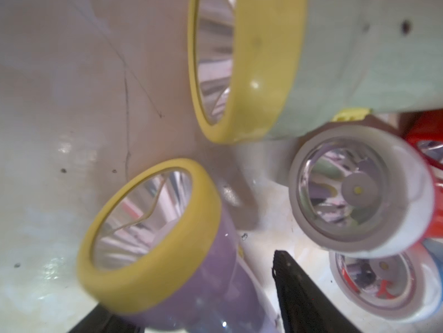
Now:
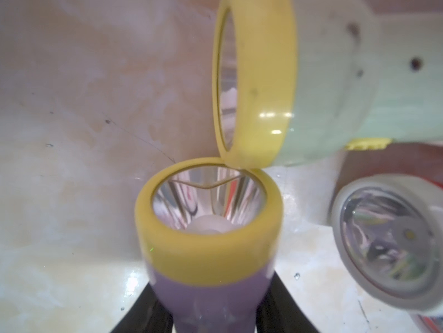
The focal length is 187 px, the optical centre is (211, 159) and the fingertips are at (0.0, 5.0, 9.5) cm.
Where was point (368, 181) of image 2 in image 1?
[333, 134]
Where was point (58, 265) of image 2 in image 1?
out of view
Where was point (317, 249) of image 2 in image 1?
[268, 208]
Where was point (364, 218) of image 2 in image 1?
[322, 171]
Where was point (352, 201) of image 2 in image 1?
[315, 153]
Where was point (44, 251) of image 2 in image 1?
out of view
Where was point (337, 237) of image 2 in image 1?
[292, 192]
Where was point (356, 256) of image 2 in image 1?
[307, 209]
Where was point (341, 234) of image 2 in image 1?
[297, 188]
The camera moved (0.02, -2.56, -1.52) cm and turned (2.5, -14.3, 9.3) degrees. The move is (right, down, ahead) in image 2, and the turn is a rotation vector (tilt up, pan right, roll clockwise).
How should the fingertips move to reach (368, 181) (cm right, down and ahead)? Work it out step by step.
In image 1: (333, 134)
Lens distortion: small
With the camera's turn undone = (333, 134) rotated by (-2.5, 14.3, -9.3) degrees = (406, 109)
Disparity in y = 109 − 181 = -72 px
Pixels from centre = 109 − 159 = -50 px
Depth = (focal length × move down − pixels from centre × move ahead) ÷ disparity = (187 × (-2.56) − (-50) × (-1.52)) ÷ (-72) = (-478.72 − 76) ÷ (-72) = -554.72 ÷ (-72) = 7.7 cm
Right of the camera = (x − centre x) × depth ÷ focal length = (368 − 211) × 7.7 ÷ 187 = 6.5 cm
Down from the camera = (y − centre y) × depth ÷ focal length = (181 − 159) × 7.7 ÷ 187 = 0.9 cm
Offset = (right, down, depth) − fingertips = (6.5, 0.9, 7.7) − (0.0, 5.0, 9.5) = (6.5, -4.1, -1.8) cm
Between the fingers? no
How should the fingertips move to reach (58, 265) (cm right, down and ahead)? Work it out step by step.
In image 1: out of view, so can't triangulate
Depth by eye ≈ 9.6 cm
Right of the camera ≈ -7.9 cm
Down from the camera ≈ 5.1 cm
Offset = (right, down, depth) − fingertips = (-7.9, 5.1, 9.6) − (0.0, 5.0, 9.5) = (-7.9, 0.1, 0.1) cm
Between the fingers? no
